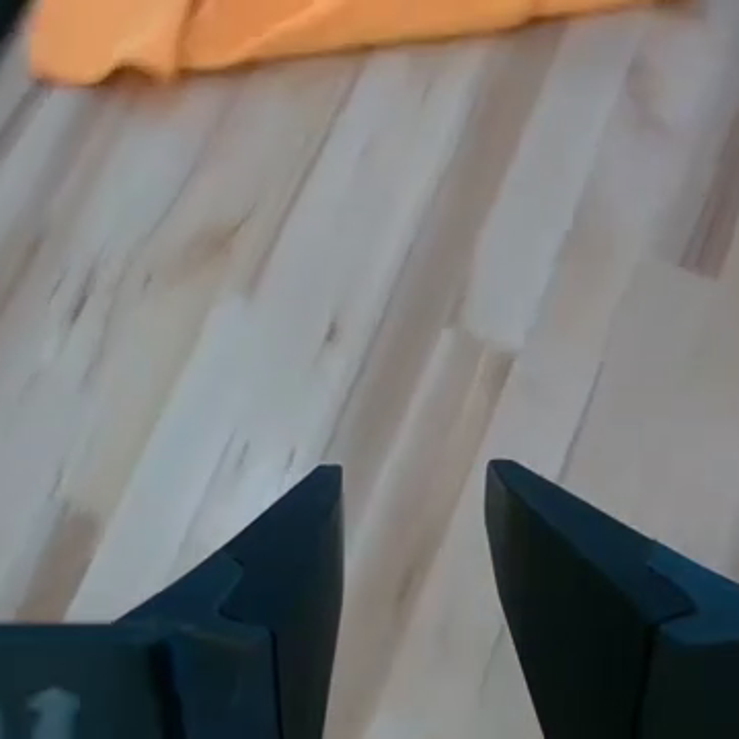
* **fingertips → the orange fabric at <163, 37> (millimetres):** 399
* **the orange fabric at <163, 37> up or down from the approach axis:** up
